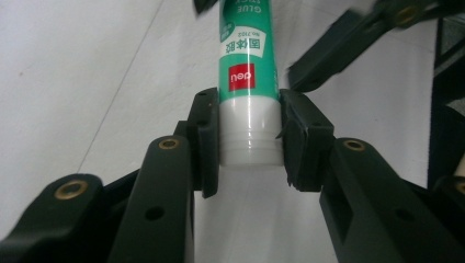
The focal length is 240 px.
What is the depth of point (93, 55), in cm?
14.6
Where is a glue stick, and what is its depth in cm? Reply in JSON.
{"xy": [250, 147], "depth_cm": 7.7}
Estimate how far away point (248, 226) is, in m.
0.131
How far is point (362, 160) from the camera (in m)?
0.066
